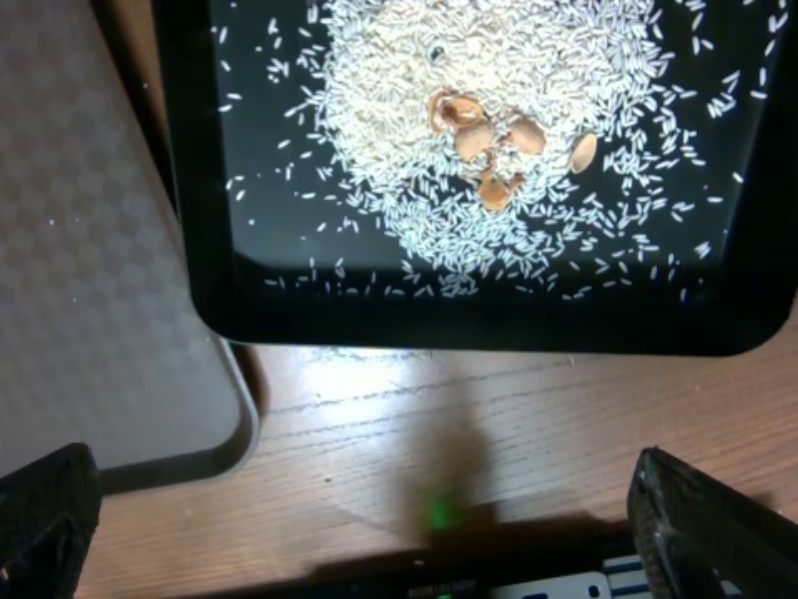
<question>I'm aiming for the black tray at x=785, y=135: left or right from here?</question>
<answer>right</answer>
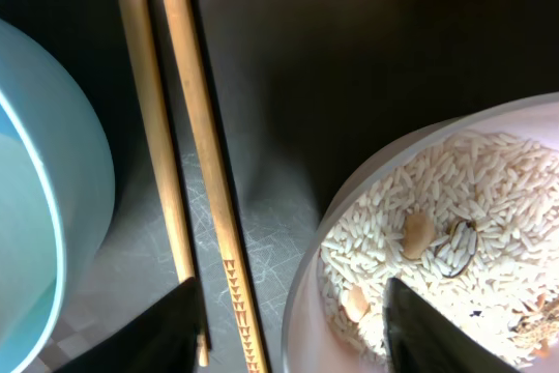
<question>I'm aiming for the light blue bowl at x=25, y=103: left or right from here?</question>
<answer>left</answer>
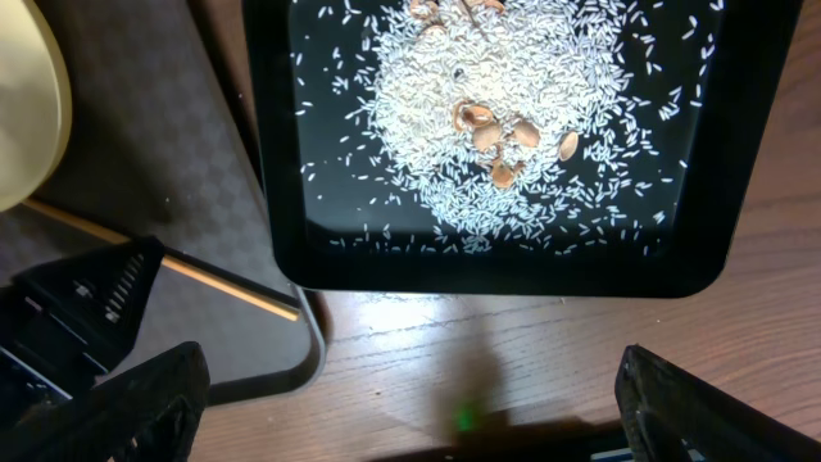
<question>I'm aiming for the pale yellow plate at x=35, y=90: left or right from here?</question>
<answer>left</answer>
